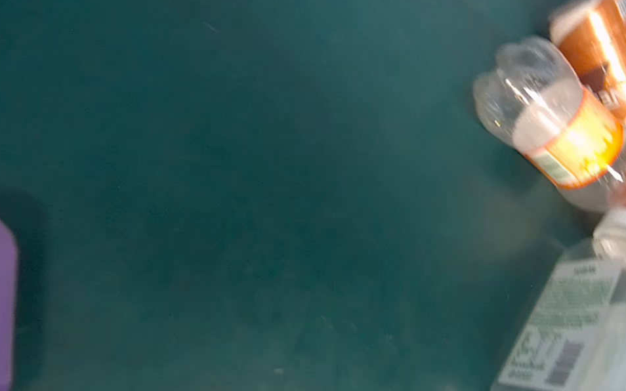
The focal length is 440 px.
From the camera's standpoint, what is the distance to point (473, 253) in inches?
10.51

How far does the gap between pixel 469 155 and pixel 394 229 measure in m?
0.076

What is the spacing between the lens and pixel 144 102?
0.219 m

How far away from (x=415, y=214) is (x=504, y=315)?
8.6cm

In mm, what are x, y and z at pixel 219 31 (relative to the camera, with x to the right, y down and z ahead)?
(-46, -79, 235)

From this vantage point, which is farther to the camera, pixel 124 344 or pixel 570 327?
pixel 570 327

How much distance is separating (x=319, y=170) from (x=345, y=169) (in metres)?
0.015

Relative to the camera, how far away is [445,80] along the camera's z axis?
0.280 m

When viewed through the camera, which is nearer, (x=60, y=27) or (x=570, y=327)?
(x=60, y=27)

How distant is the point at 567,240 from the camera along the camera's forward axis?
29.7cm

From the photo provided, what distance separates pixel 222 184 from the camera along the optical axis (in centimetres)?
22.4

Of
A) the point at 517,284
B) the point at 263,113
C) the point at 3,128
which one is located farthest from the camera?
the point at 517,284

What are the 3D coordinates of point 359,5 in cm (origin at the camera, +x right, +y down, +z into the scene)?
(3.0, -11.0, 26.6)

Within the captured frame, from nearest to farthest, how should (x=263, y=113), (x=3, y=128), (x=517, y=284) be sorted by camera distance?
(x=3, y=128)
(x=263, y=113)
(x=517, y=284)

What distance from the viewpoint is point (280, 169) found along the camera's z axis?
23.4cm

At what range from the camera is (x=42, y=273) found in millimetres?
197

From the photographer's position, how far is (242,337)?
0.711 ft

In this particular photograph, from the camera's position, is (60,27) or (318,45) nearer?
(60,27)

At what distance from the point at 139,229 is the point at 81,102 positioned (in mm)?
58

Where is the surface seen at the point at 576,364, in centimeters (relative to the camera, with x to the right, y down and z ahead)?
(14.1, 8.4, 21.9)

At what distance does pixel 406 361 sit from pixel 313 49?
0.559ft

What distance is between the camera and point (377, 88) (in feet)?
0.858

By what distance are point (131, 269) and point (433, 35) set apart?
0.713 feet
